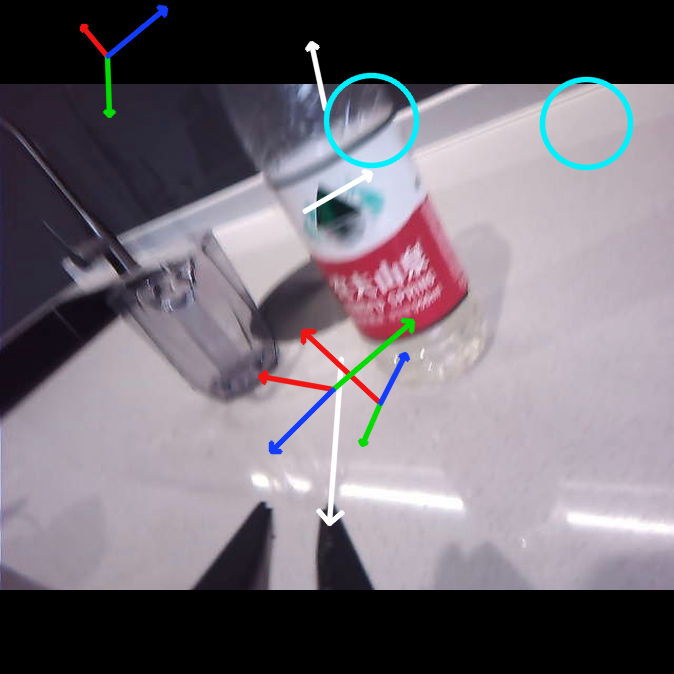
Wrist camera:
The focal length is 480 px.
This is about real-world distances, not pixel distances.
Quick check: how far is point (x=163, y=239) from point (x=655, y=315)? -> 92.5 cm
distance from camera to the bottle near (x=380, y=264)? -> 21.8 cm
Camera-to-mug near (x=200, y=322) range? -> 31.4 cm
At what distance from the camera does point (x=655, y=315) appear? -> 22.5 cm
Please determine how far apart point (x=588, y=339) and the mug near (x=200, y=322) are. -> 22.7 cm
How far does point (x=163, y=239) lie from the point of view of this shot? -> 97.5 cm
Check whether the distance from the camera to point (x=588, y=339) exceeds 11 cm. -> yes
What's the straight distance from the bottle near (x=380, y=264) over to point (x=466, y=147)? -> 43.5 cm
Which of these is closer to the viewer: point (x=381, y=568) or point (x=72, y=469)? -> point (x=381, y=568)
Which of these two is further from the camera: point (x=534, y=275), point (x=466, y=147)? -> point (x=466, y=147)
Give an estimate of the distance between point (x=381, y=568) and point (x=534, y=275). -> 19.9 cm
